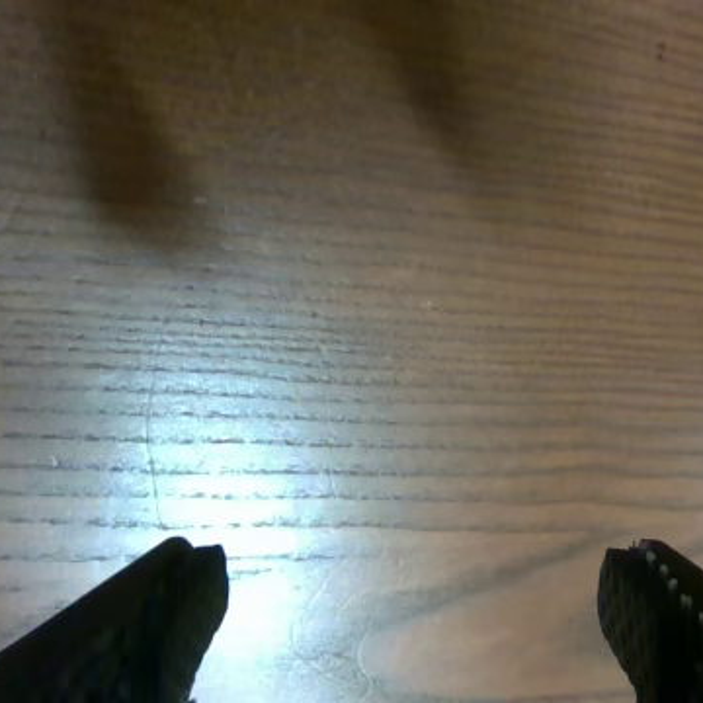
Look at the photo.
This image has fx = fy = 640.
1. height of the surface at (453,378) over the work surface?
Its height is 0.000 m.
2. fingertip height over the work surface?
The drop is 0.074 m.
